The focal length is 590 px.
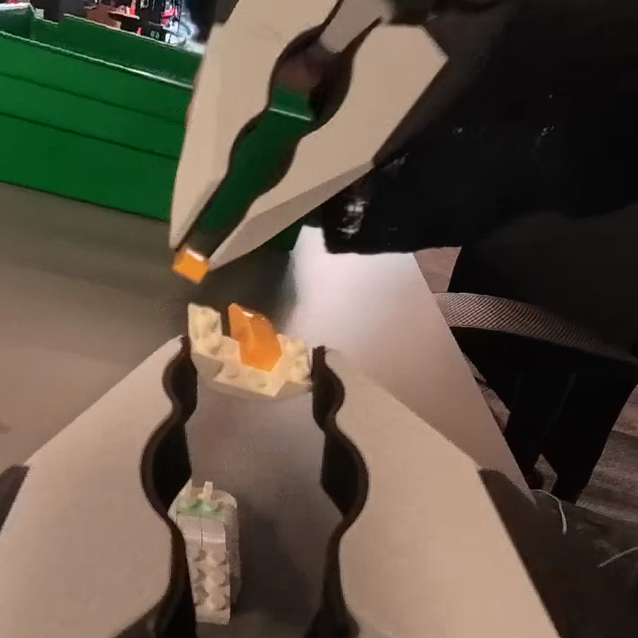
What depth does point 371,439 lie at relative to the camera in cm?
10.0

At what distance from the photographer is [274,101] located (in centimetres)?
60.1

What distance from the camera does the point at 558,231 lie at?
938 millimetres

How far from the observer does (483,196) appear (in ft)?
1.058

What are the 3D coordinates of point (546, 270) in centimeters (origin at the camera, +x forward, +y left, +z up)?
(91.5, -32.5, 5.7)

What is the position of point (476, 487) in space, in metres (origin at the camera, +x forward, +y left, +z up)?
(0.090, -0.024, -0.027)

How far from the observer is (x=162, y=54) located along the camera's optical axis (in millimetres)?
607

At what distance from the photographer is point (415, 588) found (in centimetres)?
7.2

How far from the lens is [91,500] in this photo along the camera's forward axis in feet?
0.267

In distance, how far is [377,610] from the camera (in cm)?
6.8

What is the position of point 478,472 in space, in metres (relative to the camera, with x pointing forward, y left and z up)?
(0.094, -0.025, -0.026)

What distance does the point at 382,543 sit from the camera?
0.078 metres
